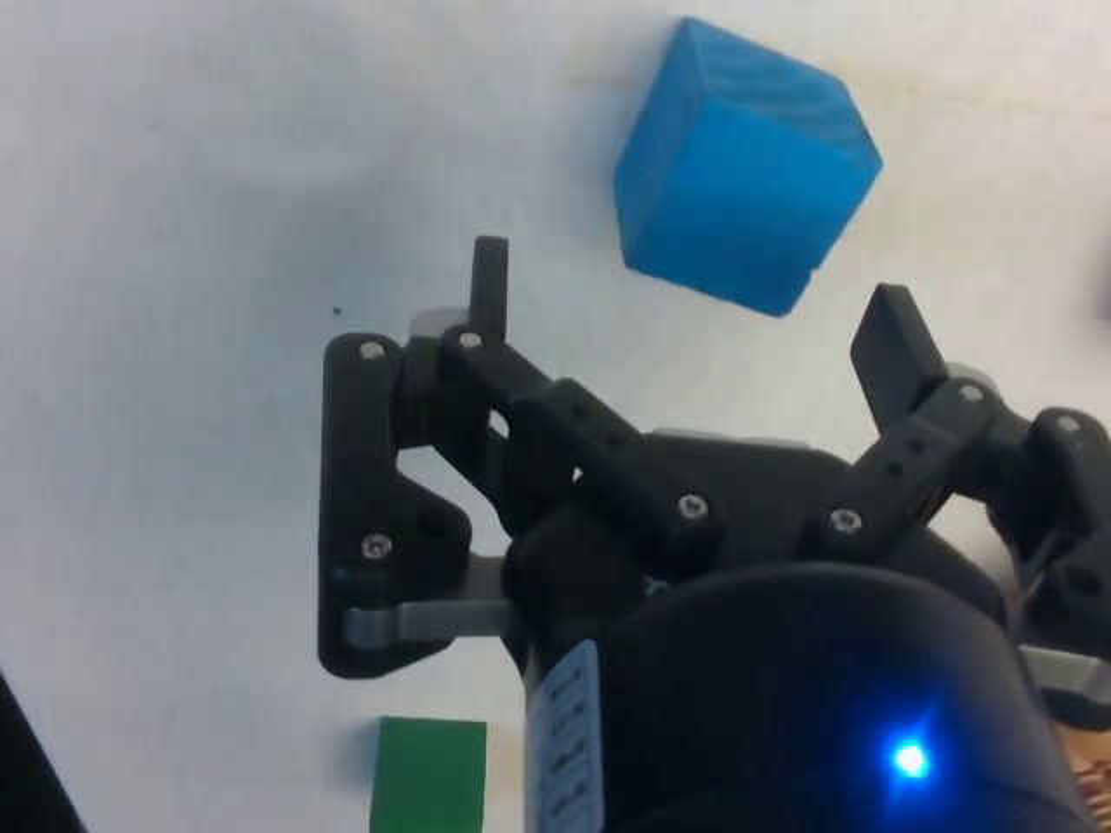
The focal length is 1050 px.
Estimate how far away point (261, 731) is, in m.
0.502
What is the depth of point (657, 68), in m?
0.291
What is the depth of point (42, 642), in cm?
45.6
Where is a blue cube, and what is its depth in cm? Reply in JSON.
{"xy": [750, 160], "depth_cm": 25.3}
